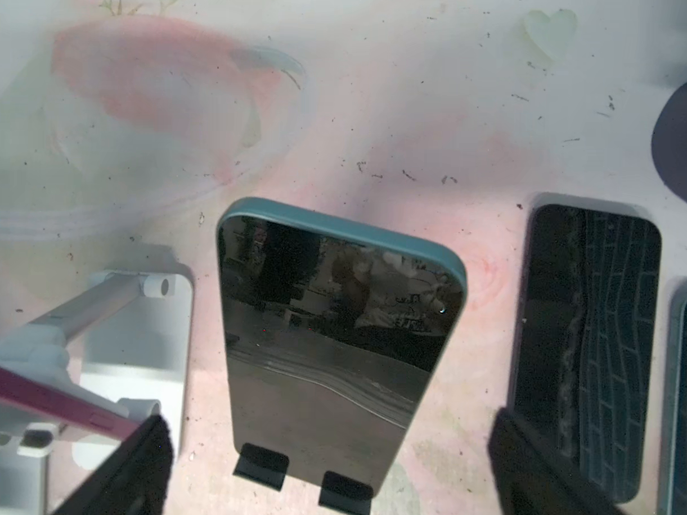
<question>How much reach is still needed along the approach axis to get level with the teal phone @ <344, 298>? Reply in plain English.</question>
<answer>Looks like 0.026 m.</answer>
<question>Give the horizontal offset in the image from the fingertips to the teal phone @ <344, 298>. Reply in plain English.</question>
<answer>About 0.006 m right, I think.</answer>
